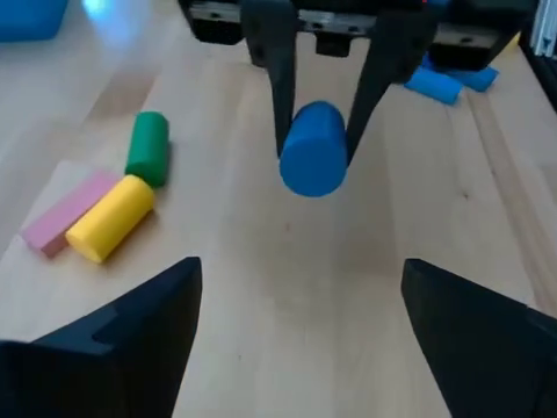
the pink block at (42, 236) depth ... 10.2 in
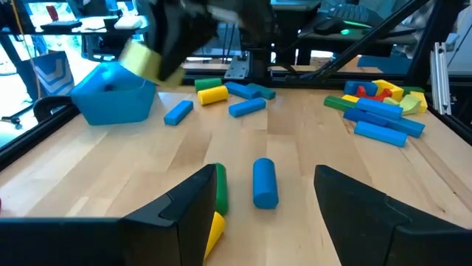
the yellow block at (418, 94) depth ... 19.5 in
